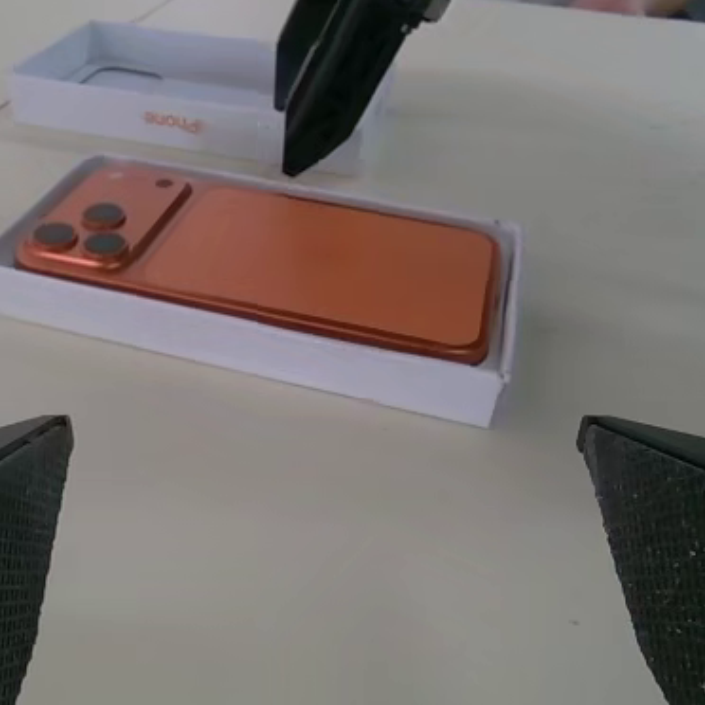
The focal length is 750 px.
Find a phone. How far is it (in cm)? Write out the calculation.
Pixel: (357, 275)
Opposite edges: (42, 215), (498, 301)
Span in the image = √((498 − 42)² + (301 − 215)²) = 464 px
Actual span ≈ 15.8 cm
Depth = focal length × actual span / span in the image = 750 × 15.8 / 464 = 25.5 cm
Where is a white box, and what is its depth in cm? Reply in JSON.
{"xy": [440, 389], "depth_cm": 21.8}
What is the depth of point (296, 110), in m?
0.290
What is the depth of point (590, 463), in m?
0.102
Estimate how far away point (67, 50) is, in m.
0.415
